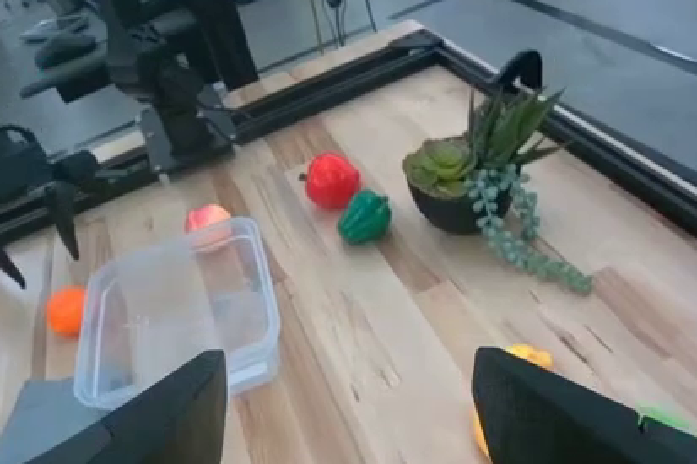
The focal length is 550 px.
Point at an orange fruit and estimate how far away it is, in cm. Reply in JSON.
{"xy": [66, 299], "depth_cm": 55.9}
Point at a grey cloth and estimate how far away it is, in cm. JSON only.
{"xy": [48, 417], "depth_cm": 47.9}
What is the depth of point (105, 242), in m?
0.679
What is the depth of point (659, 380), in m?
0.373
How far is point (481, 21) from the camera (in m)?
2.877
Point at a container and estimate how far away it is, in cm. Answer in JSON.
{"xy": [183, 302], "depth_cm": 56.0}
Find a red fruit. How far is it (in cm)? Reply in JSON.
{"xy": [333, 179], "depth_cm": 57.1}
